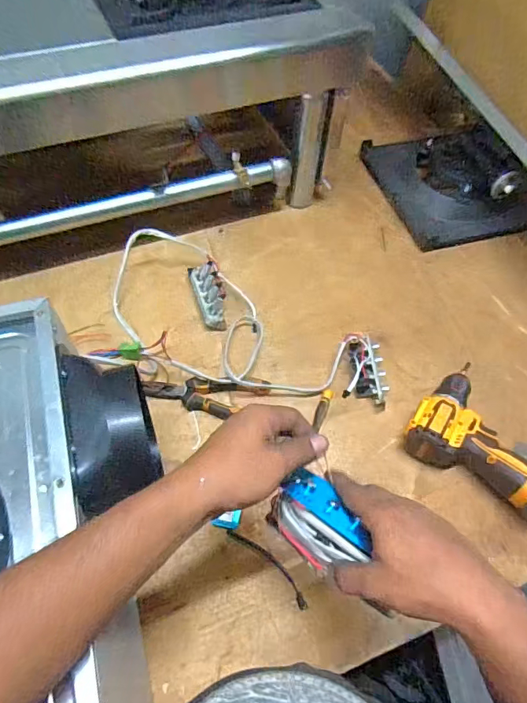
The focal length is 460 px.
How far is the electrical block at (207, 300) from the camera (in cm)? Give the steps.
Edges: (201, 264), (222, 331)
Real size ≈ 11.3 cm
Size in the image = √((222 - 201)² + (331 - 264)²) = 70 px
Depth = focal length · real size / size in the image = 460 · 11.3 / 70 = 74.3 cm
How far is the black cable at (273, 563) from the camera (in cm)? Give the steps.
Edges: (230, 530), (307, 609)
Real size ≈ 13.4 cm
Size in the image = √((307 - 230)² + (609 - 530)²) = 110 px
Depth = focal length · real size / size in the image = 460 · 13.4 / 110 = 56.0 cm
